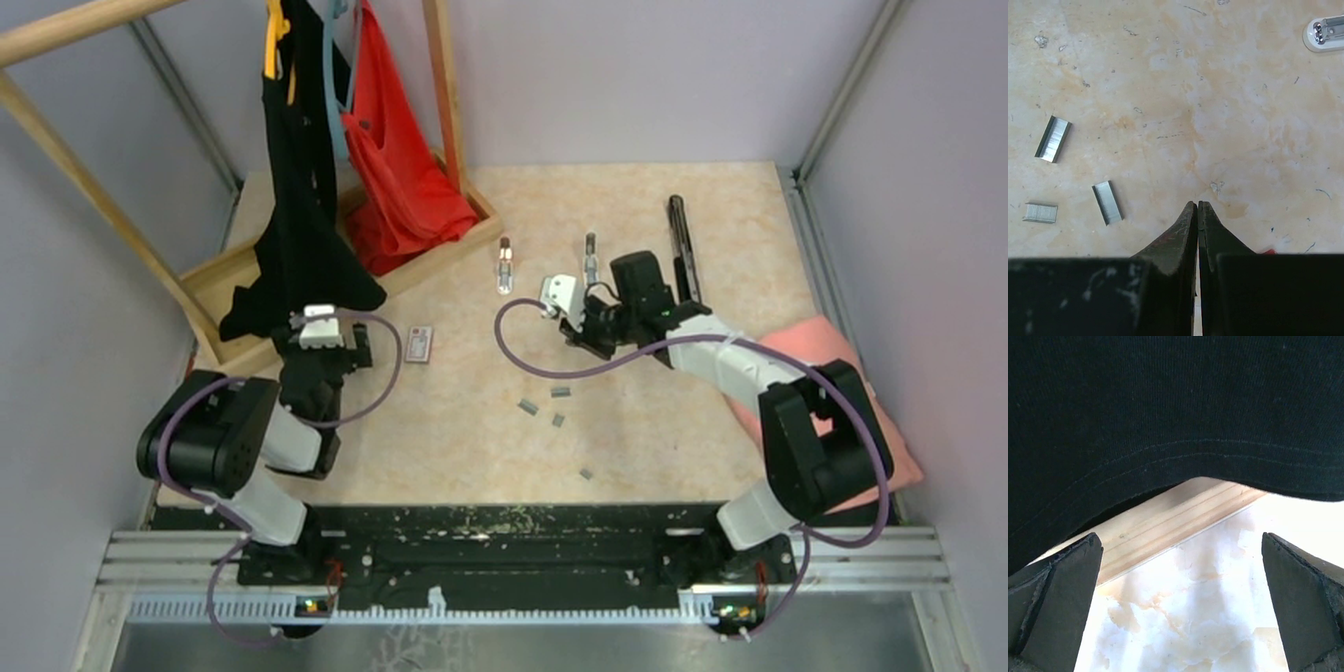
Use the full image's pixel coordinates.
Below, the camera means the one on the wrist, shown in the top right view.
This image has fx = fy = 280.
What would the staples at [1107, 203] measure tip to tip? Round it. Answer in a sentence. I'd put the staples at [1107, 203] at 3 cm.
What's the distance to the staples at [1107, 203] from the camera position? Round it. Answer in a sentence. I'd say 21 cm.
Please check if the staples at [1107, 203]'s width goes beyond 3 cm. no
